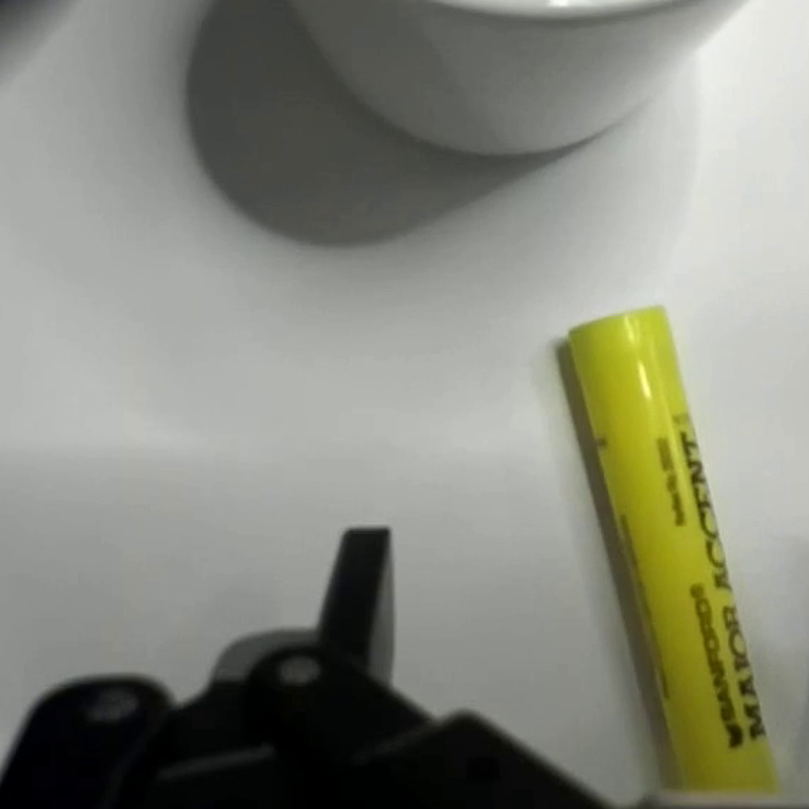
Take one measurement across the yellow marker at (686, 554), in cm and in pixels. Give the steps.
Real size ≈ 1.7 cm
Edge pixels: (629, 569), (721, 546)
Size in the image = √((721 − 629)² + (569 − 546)²) = 95 px
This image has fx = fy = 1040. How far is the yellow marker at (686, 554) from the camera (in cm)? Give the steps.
Depth = focal length × real size / size in the image = 1040 × 1.7 / 95 = 18.6 cm
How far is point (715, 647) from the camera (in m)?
0.184
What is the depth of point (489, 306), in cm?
19.9
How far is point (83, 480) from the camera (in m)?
0.195
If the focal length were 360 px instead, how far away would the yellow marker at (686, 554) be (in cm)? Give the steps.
Depth = focal length × real size / size in the image = 360 × 1.7 / 95 = 6.4 cm
